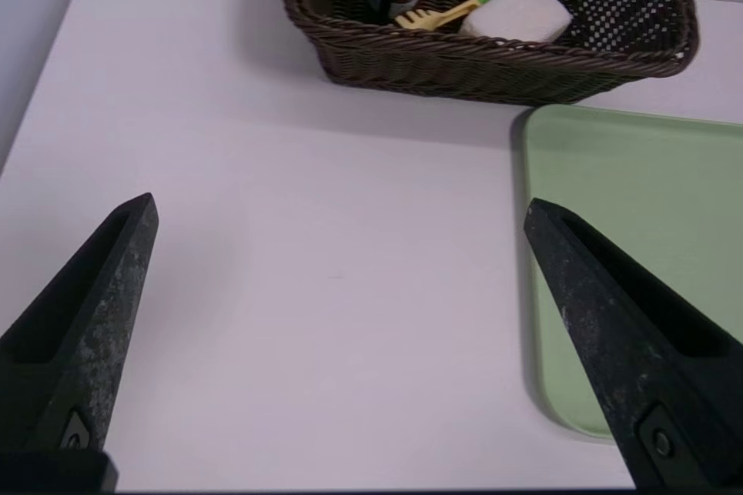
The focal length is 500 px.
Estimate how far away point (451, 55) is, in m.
0.34
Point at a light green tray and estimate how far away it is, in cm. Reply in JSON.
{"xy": [681, 183], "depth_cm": 41.0}
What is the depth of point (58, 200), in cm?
39.2
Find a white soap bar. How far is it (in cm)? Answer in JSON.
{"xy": [523, 16], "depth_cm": 42.2}
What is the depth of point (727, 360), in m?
0.07
